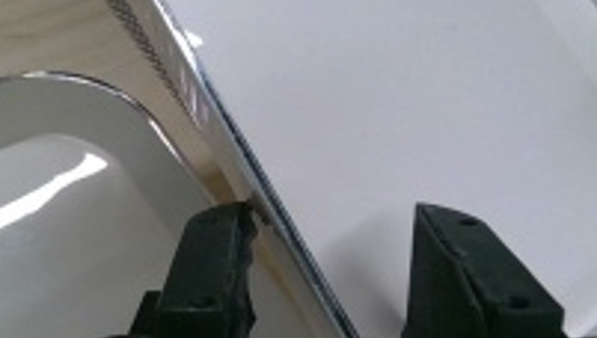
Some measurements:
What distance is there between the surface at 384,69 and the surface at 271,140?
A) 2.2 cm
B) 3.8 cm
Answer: B
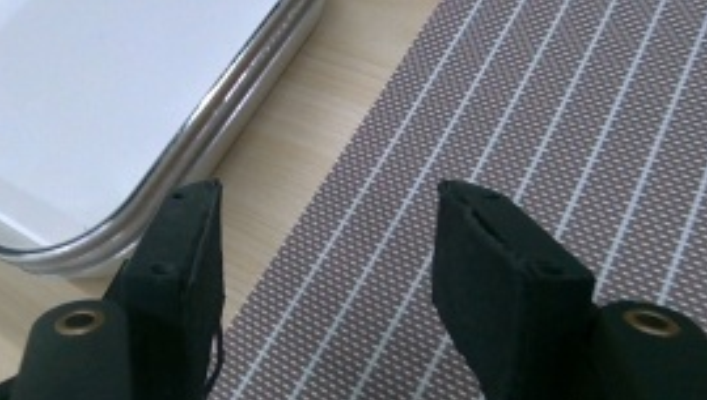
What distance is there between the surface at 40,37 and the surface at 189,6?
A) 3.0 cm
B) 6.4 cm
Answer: B
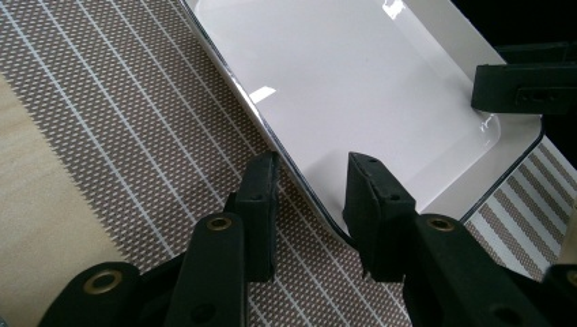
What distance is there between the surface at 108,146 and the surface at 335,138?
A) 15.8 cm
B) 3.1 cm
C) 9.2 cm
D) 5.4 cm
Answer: C
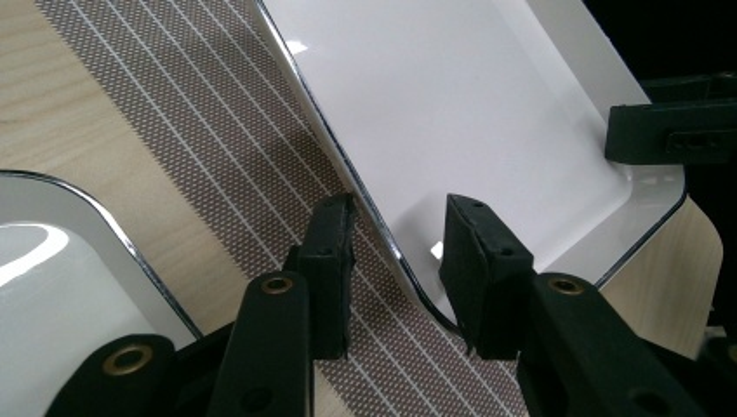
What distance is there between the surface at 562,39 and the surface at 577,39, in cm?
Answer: 0.7 cm
